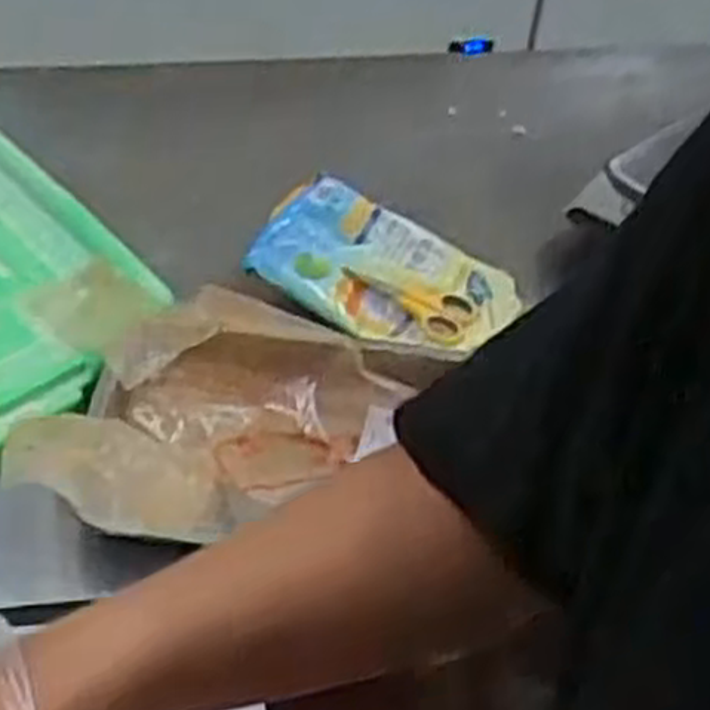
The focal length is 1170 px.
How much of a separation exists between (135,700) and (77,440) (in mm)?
411

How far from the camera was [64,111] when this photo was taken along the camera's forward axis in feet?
3.991

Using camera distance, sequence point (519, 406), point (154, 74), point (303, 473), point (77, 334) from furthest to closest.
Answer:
1. point (154, 74)
2. point (77, 334)
3. point (303, 473)
4. point (519, 406)

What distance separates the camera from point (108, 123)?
124.3 centimetres

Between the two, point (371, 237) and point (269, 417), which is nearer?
point (269, 417)

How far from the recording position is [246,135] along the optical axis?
1300 millimetres

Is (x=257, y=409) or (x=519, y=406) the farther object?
(x=257, y=409)

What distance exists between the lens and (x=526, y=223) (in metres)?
1.269

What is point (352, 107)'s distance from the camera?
1304 millimetres

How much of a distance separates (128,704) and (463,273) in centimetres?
68.0

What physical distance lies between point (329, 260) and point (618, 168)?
25.2 centimetres

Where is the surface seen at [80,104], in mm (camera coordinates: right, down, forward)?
(-283, -258, 1213)

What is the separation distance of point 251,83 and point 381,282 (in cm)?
35.6

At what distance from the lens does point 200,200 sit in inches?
53.36

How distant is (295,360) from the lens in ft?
3.014

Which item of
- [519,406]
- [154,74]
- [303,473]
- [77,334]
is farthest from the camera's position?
[154,74]

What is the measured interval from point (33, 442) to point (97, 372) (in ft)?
0.450

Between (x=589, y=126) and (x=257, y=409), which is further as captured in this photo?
(x=589, y=126)

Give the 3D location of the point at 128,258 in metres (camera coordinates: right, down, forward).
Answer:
(-0.185, -0.078, 0.955)

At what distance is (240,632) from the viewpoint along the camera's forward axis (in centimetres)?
41.7

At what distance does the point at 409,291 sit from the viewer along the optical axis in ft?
3.311

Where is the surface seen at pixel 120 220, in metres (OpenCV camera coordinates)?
(-0.268, -0.154, 1.343)

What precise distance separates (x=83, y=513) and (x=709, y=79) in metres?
0.878
